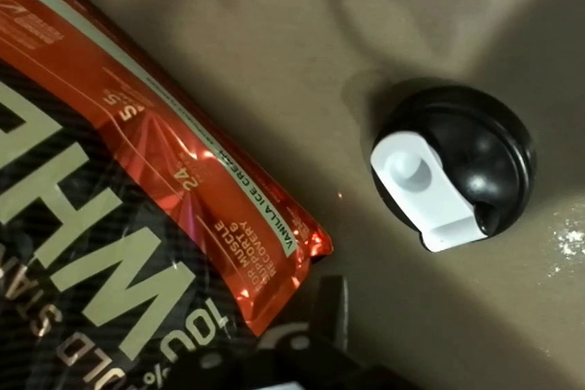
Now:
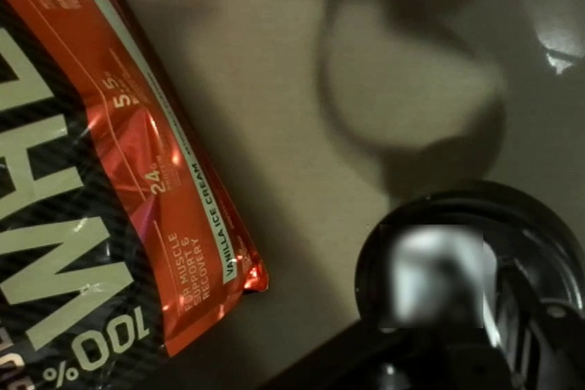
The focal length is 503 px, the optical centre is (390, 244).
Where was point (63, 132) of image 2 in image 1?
[84, 158]
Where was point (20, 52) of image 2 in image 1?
[20, 97]
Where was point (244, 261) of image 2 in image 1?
[301, 230]
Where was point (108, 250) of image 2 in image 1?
[164, 255]
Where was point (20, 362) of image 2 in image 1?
[122, 374]
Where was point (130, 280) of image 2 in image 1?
[193, 276]
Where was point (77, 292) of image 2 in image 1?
[150, 300]
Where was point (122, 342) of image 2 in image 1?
[204, 334]
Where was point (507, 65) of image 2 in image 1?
out of view
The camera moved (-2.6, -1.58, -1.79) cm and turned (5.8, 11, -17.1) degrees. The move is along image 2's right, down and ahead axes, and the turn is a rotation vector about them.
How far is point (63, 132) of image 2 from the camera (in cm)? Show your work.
In image 1: (84, 158)
Lens distortion: small
With the camera's turn undone = (84, 158) rotated by (-5.8, -11, 17.1) degrees = (-18, 89)
Parallax in x = -18 - 63 = -81 px
Pixels from centre = -18 - 390 = -408 px
Depth = (focal length · move right - pixels from centre · move ahead) / parallax = (503 · (-2.6) - (-408) · (-1.79)) / (-81) = (-1307.8 - 730.32) / (-81) = -2038.12 / (-81) = 25.2 cm
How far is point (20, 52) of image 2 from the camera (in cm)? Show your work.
In image 1: (20, 97)
Lens distortion: small
With the camera's turn undone = (20, 97) rotated by (-5.8, -11, 17.1) degrees = (-69, 1)
Parallax in x = -69 - 20 = -89 px
Pixels from centre = -69 - 390 = -459 px
Depth = (focal length · move right - pixels from centre · move ahead) / parallax = (503 · (-2.6) - (-459) · (-1.79)) / (-89) = (-1307.8 - 821.61) / (-89) = -2129.41 / (-89) = 23.9 cm
